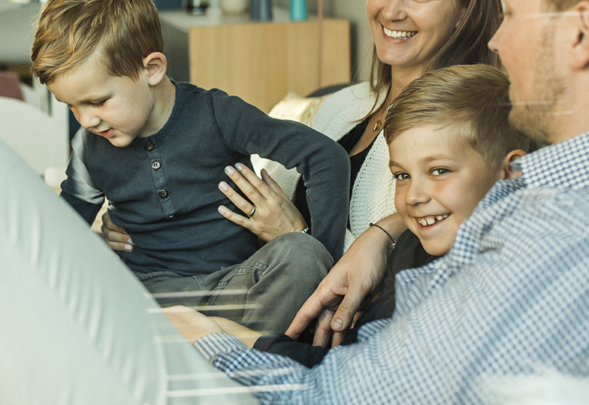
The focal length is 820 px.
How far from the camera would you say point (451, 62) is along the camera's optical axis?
77cm

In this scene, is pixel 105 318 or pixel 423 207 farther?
pixel 423 207

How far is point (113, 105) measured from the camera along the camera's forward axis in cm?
70

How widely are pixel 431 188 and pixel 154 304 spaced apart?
0.26 meters

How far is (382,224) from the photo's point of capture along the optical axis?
792 mm

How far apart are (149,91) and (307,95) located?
0.18 metres

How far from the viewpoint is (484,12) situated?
755 millimetres

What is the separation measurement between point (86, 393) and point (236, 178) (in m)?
0.23

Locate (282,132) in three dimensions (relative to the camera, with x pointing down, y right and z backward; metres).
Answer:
(-0.06, -0.01, -0.76)

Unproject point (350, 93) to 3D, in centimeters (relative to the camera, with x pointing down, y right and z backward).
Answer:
(-11, 6, -85)

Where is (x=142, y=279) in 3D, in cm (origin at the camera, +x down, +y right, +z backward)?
(6, -13, -69)

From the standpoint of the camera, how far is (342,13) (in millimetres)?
960

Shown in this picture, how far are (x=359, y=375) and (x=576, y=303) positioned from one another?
0.57ft

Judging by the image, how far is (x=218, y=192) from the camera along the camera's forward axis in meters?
0.73

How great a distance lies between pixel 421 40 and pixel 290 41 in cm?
26

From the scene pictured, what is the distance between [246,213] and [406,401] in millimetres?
208

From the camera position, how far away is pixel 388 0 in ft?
2.74

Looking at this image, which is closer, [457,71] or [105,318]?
[105,318]

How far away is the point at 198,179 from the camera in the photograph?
0.73 m

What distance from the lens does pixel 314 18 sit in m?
0.99
